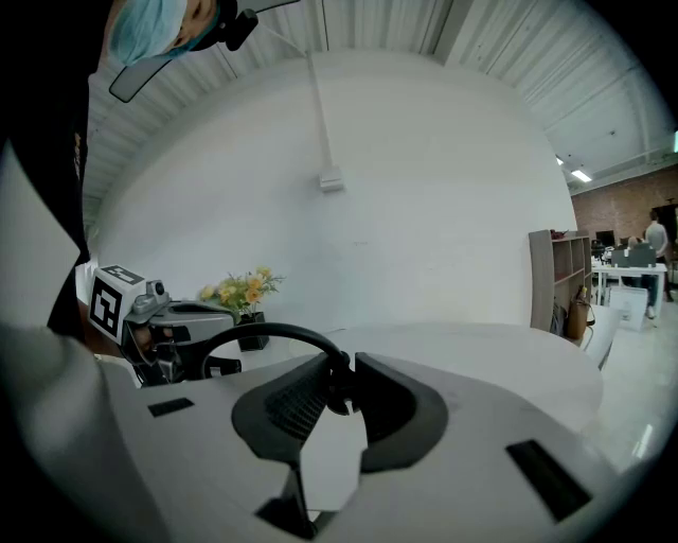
### Is the point at (307, 321) less than 2 m from the camera?
yes

### What depth does the camera see the point at (396, 125) at? Tell me briefly.
Roughly 0.586 m from the viewpoint.

### Tell me how far into the scene the point at (466, 326) sits, measured from the camera. Tell me briefly.
Estimated at 0.480 m.

### Can you tell how far the point at (291, 348) is from the camera? Tell me briefly.
Maybe 0.506 m.

### I'd like the distance from the camera to the point at (262, 304). Tell me briefly.
Approximately 0.614 m.

### Give the depth of the point at (299, 302) relative to the camera. Answer in a sentence.
That's 0.611 m.

### Estimate how far from the lens the point at (313, 326) is. Tell me briefly.
Around 0.612 m.

